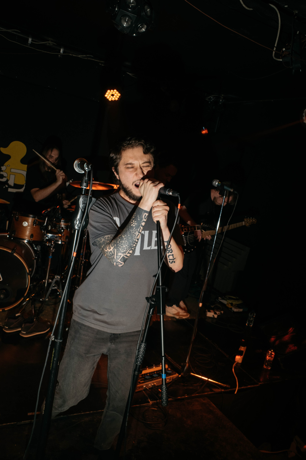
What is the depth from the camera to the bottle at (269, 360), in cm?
319.3
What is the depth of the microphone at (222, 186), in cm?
255.0
